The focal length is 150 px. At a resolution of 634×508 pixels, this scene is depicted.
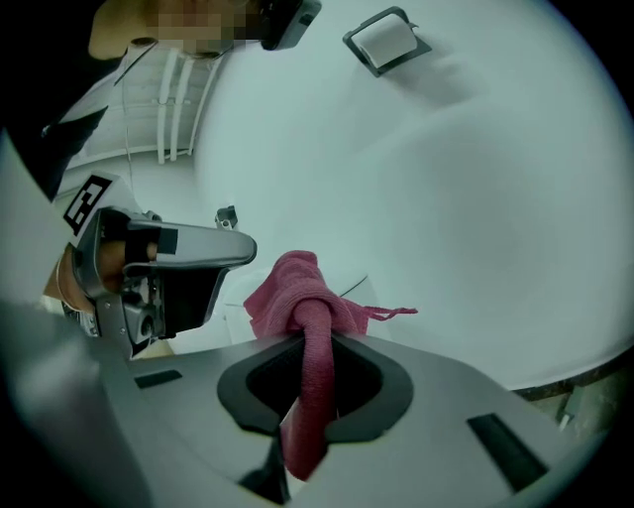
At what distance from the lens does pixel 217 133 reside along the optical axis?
0.846 metres

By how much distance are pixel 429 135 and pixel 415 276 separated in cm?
30.4

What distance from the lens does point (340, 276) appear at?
463 millimetres

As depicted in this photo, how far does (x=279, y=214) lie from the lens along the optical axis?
579 mm

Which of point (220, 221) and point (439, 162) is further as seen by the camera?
point (220, 221)

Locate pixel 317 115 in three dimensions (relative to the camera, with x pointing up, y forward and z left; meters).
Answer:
(0.415, 0.348, 0.004)

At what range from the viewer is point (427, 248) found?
27.9 cm

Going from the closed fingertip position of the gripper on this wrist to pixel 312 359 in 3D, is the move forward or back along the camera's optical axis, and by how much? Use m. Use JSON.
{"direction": "back", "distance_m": 0.021}

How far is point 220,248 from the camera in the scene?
0.317 feet

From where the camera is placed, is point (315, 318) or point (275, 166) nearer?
point (315, 318)

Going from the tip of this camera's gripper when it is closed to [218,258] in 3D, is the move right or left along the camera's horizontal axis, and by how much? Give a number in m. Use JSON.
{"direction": "left", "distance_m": 0.065}

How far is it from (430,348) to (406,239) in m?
0.303

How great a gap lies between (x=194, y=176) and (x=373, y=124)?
2387mm

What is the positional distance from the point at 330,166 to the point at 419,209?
25.8 cm

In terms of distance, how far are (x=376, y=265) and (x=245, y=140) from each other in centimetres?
85.4

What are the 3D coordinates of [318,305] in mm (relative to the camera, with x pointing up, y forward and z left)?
(-35, 103, 0)

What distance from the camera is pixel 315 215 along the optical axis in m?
0.463

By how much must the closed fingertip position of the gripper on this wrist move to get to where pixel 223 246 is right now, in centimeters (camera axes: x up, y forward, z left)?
(6.0, -0.8, 6.3)

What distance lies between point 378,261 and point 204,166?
181.5 cm

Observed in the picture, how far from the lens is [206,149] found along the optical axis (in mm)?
1070

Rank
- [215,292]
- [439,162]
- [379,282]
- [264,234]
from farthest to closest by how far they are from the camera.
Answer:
[264,234] → [379,282] → [439,162] → [215,292]

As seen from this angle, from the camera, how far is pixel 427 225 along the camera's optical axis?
268mm

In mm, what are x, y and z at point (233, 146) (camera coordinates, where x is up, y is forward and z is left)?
(655, 708, 513)

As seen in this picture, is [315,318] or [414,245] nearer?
[315,318]

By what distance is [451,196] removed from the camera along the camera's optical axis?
0.222 metres

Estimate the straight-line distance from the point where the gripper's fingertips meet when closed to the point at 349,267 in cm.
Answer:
33.9

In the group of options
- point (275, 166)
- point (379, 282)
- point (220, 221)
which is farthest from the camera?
point (220, 221)
